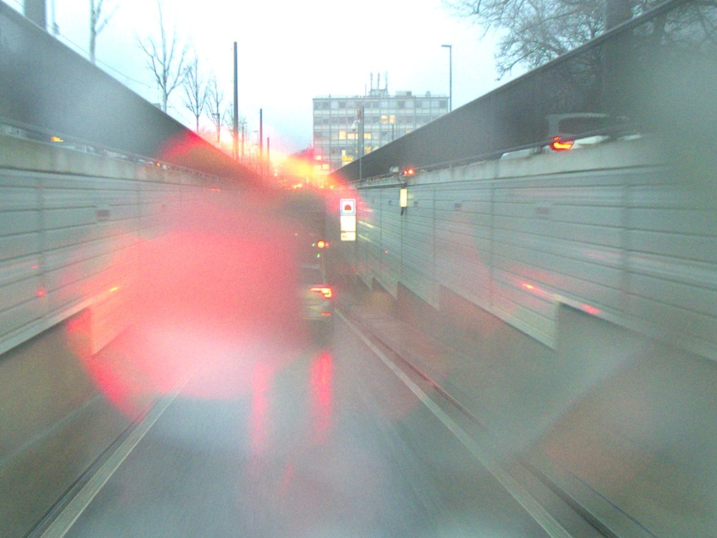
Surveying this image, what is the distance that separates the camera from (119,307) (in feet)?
34.5

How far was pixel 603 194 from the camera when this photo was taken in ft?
27.6

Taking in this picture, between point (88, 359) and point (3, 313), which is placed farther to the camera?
point (88, 359)

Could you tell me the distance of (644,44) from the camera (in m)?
8.02

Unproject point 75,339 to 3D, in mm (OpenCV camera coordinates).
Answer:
(-2627, 620, 8369)

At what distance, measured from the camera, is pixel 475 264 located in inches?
563

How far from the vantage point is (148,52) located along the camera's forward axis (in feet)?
87.0

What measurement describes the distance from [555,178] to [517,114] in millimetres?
2766

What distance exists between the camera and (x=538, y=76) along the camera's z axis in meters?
11.3

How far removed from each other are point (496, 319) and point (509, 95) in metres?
2.96

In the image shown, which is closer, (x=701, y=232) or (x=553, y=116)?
(x=701, y=232)

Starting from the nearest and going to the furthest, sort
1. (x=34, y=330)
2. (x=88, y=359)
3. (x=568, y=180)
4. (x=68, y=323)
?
1. (x=34, y=330)
2. (x=68, y=323)
3. (x=88, y=359)
4. (x=568, y=180)

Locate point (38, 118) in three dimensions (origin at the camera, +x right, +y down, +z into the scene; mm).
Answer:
(-2815, -1263, 7894)

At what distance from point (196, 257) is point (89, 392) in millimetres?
10907

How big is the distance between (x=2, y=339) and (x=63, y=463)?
921 mm

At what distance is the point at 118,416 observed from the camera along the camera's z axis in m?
8.25

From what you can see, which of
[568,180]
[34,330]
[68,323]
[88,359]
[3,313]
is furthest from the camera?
[568,180]

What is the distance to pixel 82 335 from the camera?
8.58m

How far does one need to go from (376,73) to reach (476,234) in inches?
933

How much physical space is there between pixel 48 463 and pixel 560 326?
5695mm

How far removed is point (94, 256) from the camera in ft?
30.3

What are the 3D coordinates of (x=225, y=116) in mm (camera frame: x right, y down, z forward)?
(-6890, -7521, 47036)

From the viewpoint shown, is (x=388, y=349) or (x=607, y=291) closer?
(x=607, y=291)
